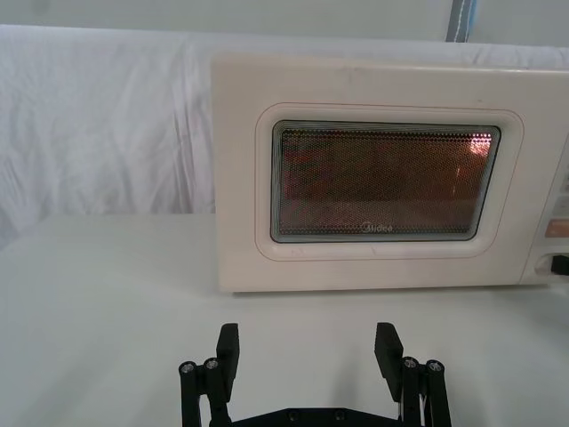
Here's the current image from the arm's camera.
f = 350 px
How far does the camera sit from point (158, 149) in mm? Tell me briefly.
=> Roughly 652 mm from the viewpoint.
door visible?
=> Yes
